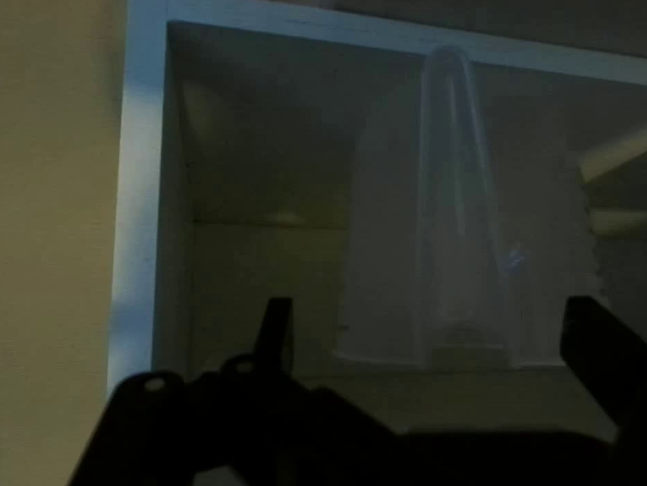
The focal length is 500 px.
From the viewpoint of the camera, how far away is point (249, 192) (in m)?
0.425

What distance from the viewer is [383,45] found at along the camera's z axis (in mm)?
202

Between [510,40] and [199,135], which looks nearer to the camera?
[510,40]

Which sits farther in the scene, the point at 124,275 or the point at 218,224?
the point at 218,224

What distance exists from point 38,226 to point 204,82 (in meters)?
0.381

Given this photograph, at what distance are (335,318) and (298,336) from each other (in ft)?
0.155

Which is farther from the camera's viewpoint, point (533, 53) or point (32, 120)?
point (32, 120)

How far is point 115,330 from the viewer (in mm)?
170

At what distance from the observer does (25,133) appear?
1.745 feet

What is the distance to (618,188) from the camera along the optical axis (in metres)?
0.401

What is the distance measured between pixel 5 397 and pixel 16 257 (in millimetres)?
138

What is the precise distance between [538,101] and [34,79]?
0.512m

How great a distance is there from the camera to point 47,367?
512mm

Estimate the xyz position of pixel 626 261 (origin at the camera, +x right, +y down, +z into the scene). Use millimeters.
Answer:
(393, 24, 646)

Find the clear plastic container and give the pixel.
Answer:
(456, 204)

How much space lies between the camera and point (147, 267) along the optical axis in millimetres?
176

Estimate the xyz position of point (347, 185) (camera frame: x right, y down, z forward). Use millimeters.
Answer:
(19, -46, 401)

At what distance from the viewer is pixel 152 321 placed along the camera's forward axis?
17.3 cm
